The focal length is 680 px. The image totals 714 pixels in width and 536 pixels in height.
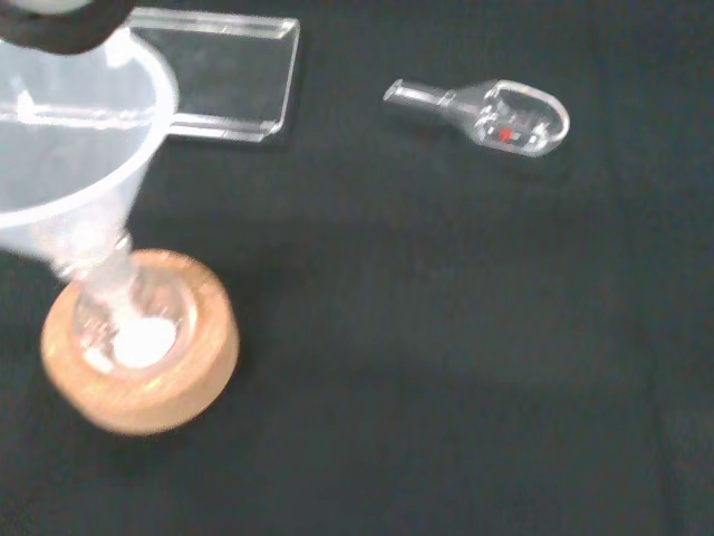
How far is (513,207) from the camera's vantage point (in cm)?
37.8

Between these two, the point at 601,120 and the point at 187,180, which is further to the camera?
the point at 601,120

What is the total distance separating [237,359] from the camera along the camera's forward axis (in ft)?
1.062

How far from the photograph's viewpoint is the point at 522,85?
1.404 feet

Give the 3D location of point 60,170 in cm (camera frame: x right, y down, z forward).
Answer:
(-9.9, -3.3, 22.7)

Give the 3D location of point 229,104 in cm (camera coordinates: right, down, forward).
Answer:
(-7.9, -9.9, 41.1)

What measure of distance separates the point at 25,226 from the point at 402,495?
18.9 cm

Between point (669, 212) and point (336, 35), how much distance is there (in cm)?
23.4

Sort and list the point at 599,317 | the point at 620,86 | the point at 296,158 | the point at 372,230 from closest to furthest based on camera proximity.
the point at 599,317, the point at 372,230, the point at 296,158, the point at 620,86

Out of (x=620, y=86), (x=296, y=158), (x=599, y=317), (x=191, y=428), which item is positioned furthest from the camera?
(x=620, y=86)

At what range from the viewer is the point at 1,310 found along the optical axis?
33.3 centimetres

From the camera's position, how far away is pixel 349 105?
0.416m

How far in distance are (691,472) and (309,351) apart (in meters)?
0.179

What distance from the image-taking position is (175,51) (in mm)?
434

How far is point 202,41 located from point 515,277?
251 millimetres

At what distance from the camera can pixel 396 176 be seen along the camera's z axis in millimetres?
387

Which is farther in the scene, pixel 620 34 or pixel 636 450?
pixel 620 34

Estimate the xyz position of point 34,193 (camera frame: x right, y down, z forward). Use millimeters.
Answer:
(-107, -25, 225)

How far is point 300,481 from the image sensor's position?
294mm

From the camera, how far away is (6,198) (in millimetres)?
220

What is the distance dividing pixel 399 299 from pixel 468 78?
0.168 meters

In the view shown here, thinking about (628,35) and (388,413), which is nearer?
(388,413)

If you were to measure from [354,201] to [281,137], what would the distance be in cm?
6.3
